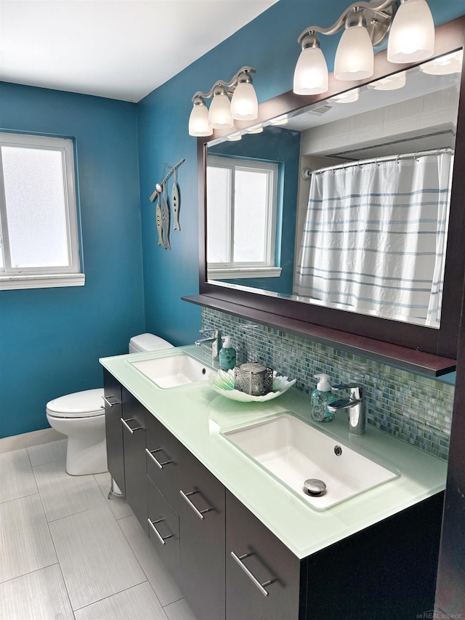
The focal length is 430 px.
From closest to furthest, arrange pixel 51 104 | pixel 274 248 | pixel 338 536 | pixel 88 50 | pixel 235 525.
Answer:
pixel 338 536 < pixel 235 525 < pixel 274 248 < pixel 88 50 < pixel 51 104

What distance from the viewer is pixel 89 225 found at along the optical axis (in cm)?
300

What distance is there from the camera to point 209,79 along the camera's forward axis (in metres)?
2.16

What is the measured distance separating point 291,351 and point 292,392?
6.6 inches

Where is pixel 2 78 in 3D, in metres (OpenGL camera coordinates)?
(-1.36, 1.37, -2.53)

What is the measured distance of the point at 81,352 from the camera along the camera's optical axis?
310 centimetres

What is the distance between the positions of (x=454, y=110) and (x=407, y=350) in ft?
2.10

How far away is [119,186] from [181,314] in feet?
3.58

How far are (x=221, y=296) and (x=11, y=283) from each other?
58.7 inches

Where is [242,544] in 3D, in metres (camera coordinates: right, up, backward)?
(0.03, -0.61, -1.11)

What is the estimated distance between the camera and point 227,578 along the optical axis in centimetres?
121

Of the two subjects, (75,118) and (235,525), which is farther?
(75,118)

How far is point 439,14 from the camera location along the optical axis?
3.70 ft

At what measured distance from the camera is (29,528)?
2184 mm

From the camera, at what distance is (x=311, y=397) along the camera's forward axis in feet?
5.37

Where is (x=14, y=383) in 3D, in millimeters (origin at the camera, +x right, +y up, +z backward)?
(-1472, -495, -2889)

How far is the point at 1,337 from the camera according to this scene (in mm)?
2807

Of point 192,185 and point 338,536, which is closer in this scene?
point 338,536

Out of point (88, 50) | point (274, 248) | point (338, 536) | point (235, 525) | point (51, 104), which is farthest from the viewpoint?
point (51, 104)

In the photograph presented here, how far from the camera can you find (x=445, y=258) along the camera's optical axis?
1.13 meters

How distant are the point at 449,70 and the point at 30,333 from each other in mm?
2742

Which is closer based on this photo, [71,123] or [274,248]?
[274,248]

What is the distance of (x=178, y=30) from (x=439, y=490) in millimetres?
2056
